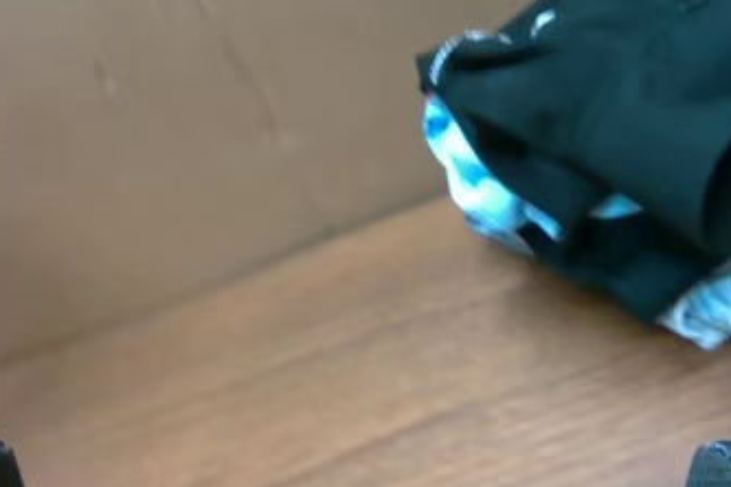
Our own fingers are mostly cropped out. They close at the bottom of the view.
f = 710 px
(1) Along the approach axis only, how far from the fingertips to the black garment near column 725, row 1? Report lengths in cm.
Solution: about 26.8 cm
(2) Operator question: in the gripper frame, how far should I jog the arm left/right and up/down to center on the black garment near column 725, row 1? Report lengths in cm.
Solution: right 17.1 cm / up 2.6 cm
